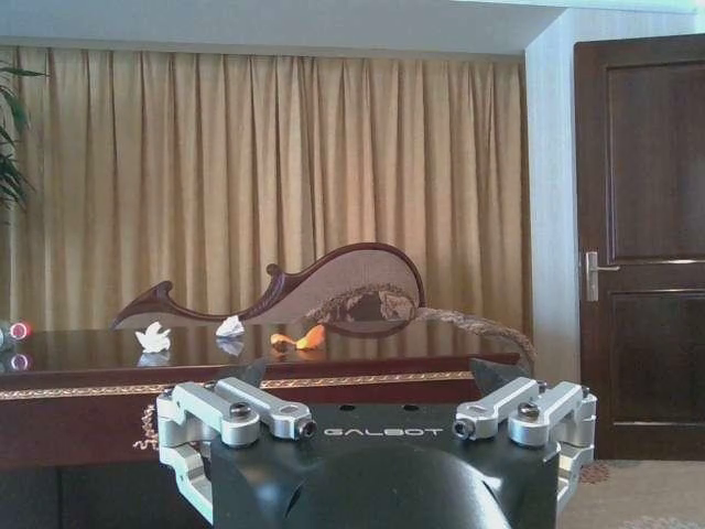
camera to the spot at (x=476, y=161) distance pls The camera sees the spot at (x=476, y=161) at a depth of 9.7 ft.
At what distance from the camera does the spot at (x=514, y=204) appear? The distance from the camera to the spot at (x=514, y=204) is 9.9 ft.
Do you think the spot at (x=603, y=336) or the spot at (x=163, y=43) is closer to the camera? Between the spot at (x=603, y=336) and the spot at (x=163, y=43), the one closer to the camera is the spot at (x=603, y=336).
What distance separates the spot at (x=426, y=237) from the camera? The depth of the spot at (x=426, y=237) is 9.6 ft.
